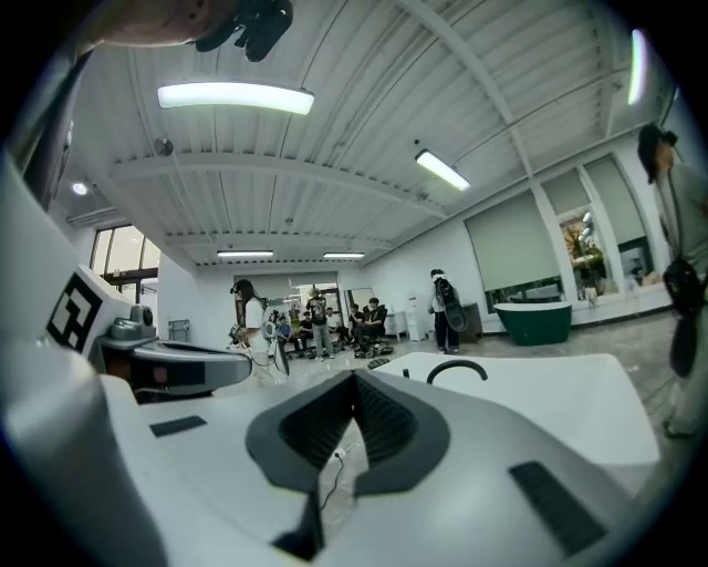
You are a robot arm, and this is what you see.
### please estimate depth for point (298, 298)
roughly 528 cm

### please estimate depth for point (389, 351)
roughly 339 cm

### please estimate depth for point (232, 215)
roughly 235 cm

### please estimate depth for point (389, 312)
roughly 533 cm

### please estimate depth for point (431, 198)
roughly 289 cm

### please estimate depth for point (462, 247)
roughly 333 cm

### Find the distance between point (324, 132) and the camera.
roughly 140 cm

